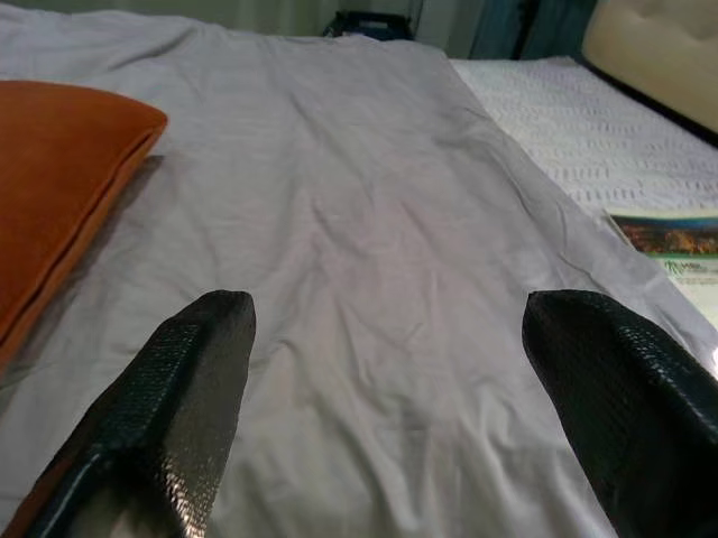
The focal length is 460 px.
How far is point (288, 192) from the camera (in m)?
0.58
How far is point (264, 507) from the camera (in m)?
0.32
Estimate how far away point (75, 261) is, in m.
0.40
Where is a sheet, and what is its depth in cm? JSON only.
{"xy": [371, 225], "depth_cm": 54.5}
